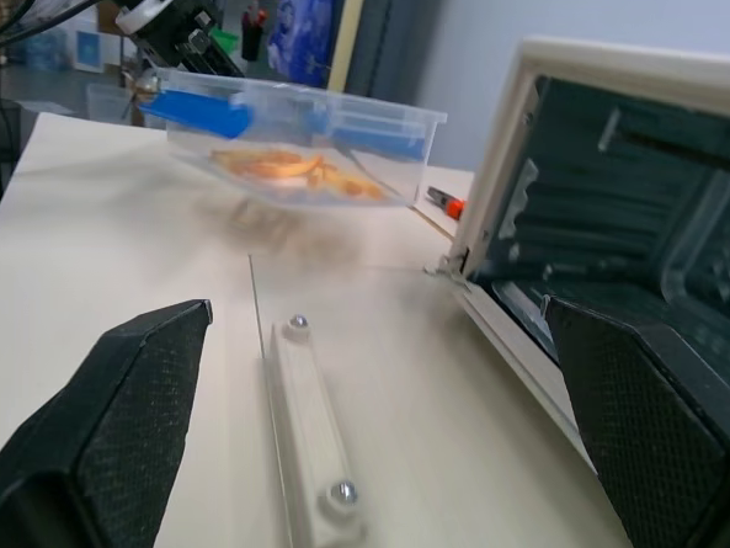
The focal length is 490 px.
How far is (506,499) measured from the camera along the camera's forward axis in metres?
0.217

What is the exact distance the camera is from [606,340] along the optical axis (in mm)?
80

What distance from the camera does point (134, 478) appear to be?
6.7 centimetres

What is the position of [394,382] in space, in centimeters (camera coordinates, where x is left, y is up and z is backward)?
(-1.7, -6.2, -27.8)

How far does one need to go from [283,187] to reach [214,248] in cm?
9.1

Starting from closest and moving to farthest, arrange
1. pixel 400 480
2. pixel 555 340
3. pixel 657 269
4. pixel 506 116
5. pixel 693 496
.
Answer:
1. pixel 693 496
2. pixel 555 340
3. pixel 400 480
4. pixel 506 116
5. pixel 657 269

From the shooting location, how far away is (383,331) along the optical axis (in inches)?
12.79

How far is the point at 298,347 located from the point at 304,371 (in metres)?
0.018

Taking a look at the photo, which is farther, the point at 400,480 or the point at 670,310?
the point at 670,310

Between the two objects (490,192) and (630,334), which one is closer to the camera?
(630,334)

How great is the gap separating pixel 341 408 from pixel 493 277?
0.158m

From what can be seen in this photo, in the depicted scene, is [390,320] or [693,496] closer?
[693,496]

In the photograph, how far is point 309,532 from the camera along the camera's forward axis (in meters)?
0.164

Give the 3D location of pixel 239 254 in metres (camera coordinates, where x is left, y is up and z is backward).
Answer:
(0.100, 0.016, -0.386)

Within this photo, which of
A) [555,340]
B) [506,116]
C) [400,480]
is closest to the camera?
[555,340]

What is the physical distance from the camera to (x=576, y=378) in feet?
0.299

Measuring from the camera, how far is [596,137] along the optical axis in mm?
322

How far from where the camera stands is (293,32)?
114.4cm

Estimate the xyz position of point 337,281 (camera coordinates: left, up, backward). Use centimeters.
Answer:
(2.1, -0.6, -38.1)

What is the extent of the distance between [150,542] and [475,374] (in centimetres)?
25.0

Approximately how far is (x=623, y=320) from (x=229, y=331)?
249mm

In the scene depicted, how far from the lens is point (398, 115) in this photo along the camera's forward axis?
353 millimetres

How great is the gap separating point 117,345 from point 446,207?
0.567 metres
